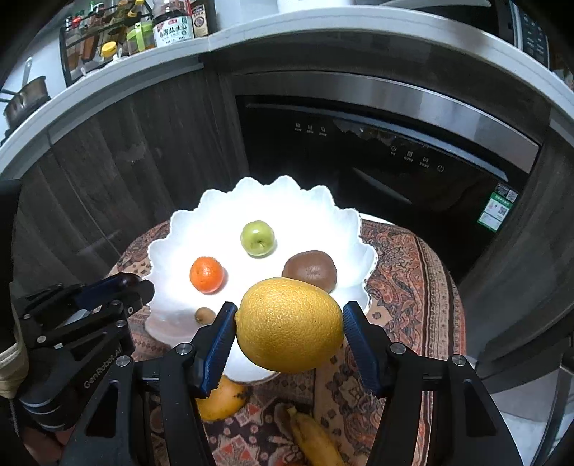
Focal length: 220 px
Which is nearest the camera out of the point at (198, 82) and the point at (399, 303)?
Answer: the point at (399, 303)
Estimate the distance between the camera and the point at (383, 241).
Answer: 32.1 cm
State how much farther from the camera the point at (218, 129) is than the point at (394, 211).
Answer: 8.6 cm
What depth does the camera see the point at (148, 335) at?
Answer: 24.5 cm
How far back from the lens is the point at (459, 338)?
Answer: 20.7 cm
